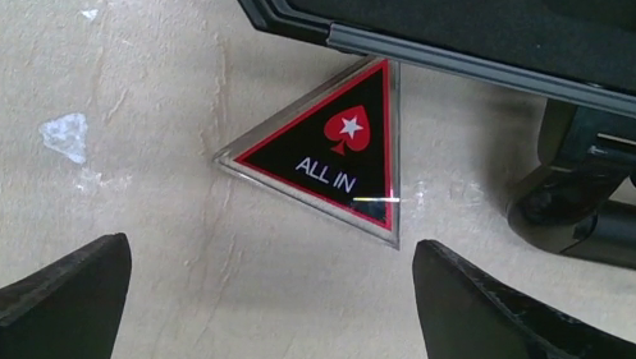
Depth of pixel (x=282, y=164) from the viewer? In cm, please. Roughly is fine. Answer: Approximately 18 cm.
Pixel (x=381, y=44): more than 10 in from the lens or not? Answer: No.
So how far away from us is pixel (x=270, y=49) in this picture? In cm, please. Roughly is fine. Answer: 17 cm, roughly.
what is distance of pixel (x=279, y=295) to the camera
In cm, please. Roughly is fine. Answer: About 21 cm.
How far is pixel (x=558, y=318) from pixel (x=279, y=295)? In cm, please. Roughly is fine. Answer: It comes to 13 cm.
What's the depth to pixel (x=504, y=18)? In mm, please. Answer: Pixel (x=504, y=18) sits about 122 mm away.
